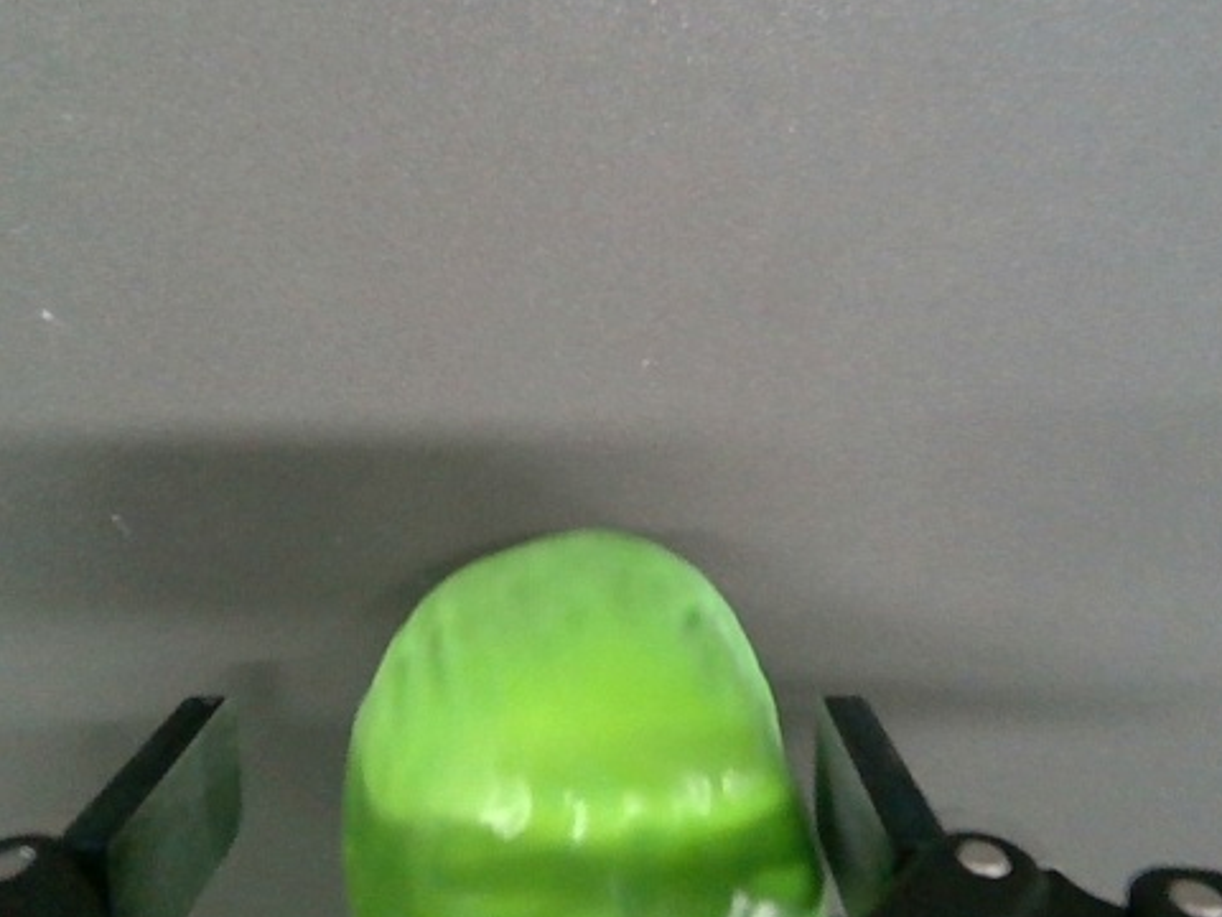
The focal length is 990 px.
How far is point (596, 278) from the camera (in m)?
0.165
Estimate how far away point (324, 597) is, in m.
0.173
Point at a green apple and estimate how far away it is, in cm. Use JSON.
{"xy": [574, 813], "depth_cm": 11.9}
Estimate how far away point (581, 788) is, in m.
0.120
